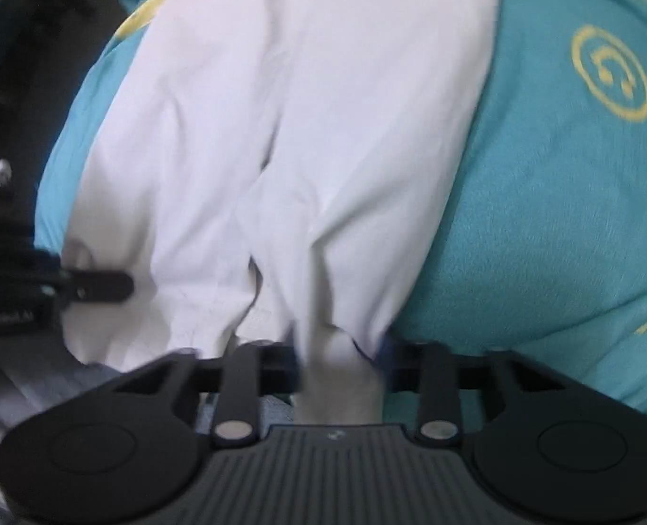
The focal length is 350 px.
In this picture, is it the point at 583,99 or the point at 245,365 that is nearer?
the point at 245,365

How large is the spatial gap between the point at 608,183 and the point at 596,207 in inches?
0.78

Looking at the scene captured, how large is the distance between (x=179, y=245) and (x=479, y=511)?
0.661 feet

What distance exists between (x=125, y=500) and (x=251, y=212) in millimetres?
146

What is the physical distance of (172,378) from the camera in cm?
7.5

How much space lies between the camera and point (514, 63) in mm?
164

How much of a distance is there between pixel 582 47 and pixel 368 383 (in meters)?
0.248

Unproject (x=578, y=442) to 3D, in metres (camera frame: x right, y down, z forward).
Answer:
(0.046, 0.034, 0.046)

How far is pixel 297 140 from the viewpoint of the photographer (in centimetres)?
17.0

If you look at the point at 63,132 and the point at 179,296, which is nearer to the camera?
the point at 179,296

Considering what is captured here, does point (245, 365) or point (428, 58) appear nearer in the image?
point (245, 365)

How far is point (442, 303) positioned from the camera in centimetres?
16.4

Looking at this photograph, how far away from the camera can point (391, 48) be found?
0.164m

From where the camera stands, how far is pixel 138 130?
0.206 meters

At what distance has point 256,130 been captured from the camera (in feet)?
0.621

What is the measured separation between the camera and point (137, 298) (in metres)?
0.212

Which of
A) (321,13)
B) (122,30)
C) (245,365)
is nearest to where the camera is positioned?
(245,365)

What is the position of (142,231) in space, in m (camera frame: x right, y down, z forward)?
(-0.119, -0.019, 0.210)

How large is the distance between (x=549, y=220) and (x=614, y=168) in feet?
0.205

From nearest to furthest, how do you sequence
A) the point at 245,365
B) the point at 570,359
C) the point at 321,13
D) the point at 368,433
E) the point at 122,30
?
the point at 368,433 < the point at 245,365 < the point at 570,359 < the point at 321,13 < the point at 122,30

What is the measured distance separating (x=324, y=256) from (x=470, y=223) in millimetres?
75

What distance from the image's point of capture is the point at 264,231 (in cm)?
16.5

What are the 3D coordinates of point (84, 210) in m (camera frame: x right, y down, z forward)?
(-0.167, -0.034, 0.202)
